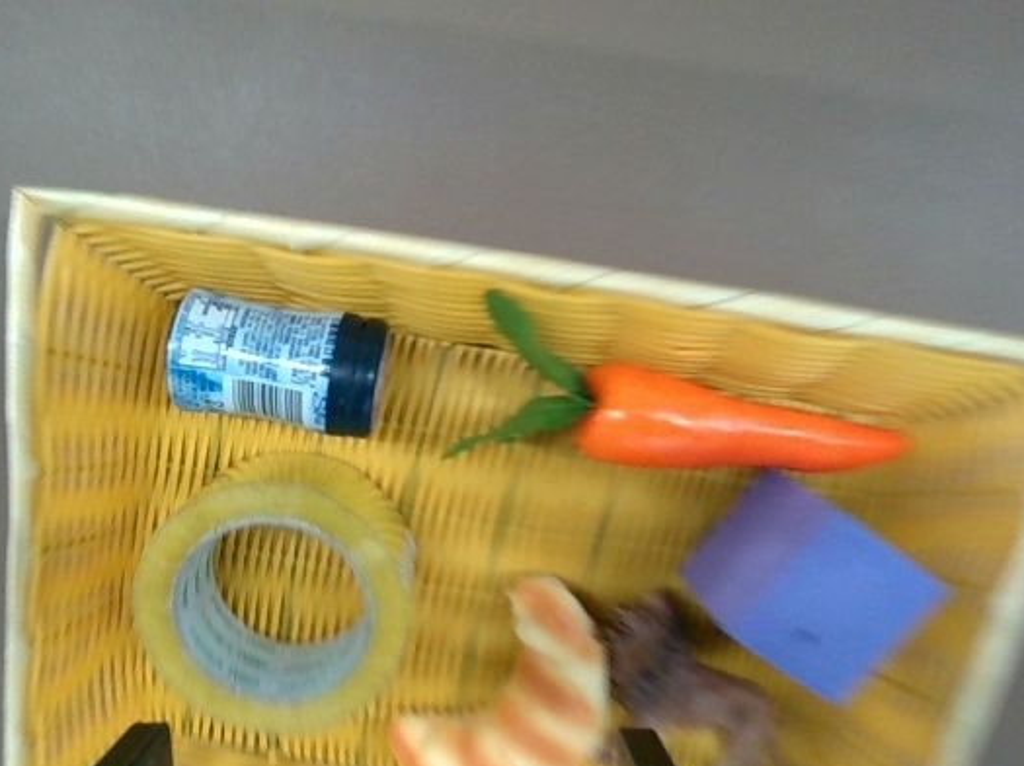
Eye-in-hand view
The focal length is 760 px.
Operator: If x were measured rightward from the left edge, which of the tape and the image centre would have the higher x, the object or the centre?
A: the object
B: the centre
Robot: B
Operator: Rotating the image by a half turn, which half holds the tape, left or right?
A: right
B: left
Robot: A
